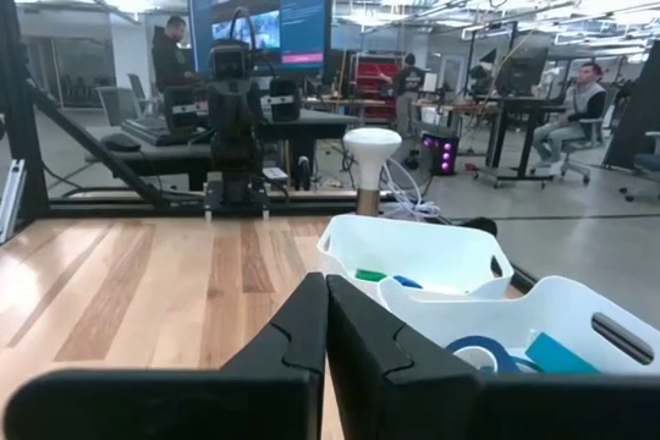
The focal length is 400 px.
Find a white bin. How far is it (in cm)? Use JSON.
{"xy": [438, 254], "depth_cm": 51.5}
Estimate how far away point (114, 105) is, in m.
3.892
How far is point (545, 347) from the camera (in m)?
0.336
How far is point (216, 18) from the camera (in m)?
1.270
